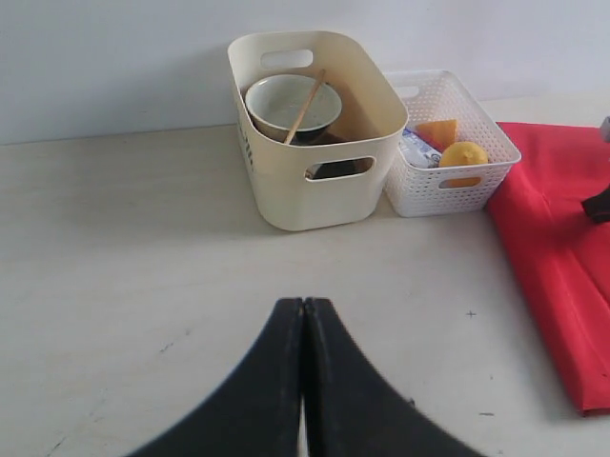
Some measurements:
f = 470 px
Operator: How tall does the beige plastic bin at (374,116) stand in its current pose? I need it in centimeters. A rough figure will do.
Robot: 14
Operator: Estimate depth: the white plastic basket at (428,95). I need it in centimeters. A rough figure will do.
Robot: 72
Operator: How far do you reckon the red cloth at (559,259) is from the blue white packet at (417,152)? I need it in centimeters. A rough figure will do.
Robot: 21
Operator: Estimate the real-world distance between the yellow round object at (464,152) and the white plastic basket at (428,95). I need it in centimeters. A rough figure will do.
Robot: 19
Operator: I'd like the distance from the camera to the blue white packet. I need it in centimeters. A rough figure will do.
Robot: 62
